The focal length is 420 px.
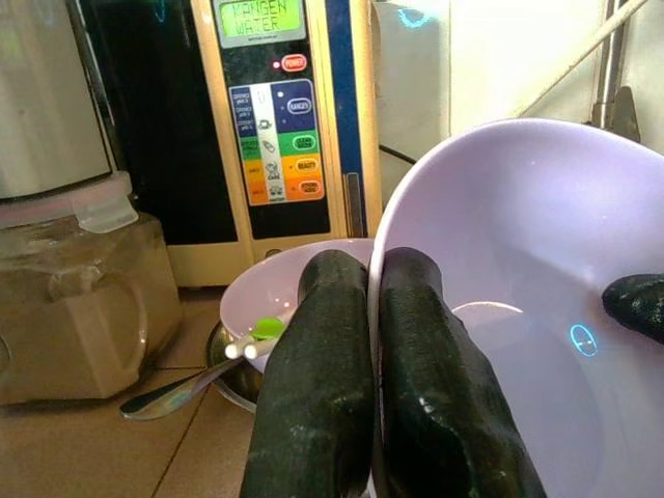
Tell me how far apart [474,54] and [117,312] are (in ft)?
1.45

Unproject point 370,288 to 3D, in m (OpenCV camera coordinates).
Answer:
(0.008, 0.008, 0.090)

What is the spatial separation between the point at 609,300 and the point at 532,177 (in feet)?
0.17

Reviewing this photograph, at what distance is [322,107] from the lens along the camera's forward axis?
336 millimetres

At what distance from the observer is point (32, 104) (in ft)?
0.77

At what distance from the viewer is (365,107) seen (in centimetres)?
33.7

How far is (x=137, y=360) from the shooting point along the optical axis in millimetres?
288

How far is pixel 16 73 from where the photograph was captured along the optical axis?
0.741 ft

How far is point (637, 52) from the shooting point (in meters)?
0.46

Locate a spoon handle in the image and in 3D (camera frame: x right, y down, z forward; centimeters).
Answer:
(176, 394), at (-8.3, 7.6, 21.9)

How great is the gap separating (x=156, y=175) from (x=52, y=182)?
0.382 ft

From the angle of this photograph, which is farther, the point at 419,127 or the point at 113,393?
the point at 419,127

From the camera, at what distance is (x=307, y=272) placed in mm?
92

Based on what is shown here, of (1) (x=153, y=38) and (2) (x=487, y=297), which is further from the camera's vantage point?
(1) (x=153, y=38)

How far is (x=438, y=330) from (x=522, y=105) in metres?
0.48

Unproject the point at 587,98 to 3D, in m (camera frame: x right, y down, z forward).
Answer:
(0.288, -0.173, 0.474)

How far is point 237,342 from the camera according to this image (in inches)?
8.15

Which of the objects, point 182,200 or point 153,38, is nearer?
point 153,38
